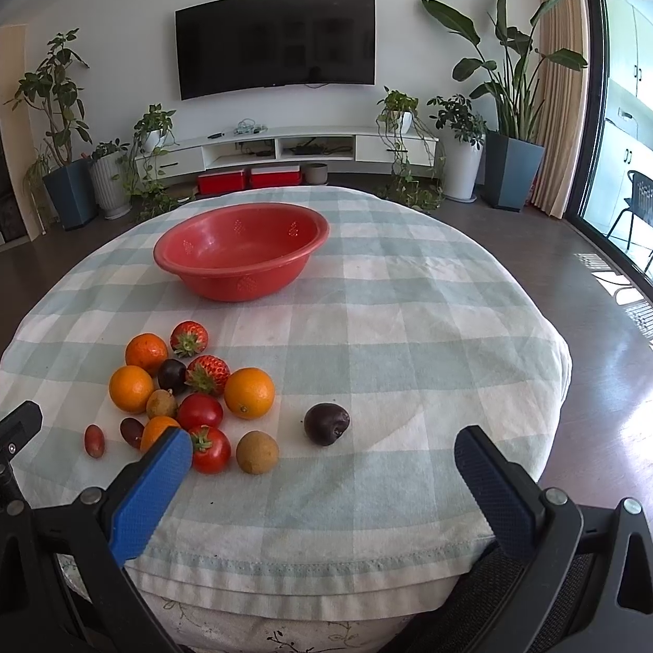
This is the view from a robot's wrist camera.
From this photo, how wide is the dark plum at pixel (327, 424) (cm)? around 3.0 cm
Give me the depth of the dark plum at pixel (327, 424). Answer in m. around 0.203 m
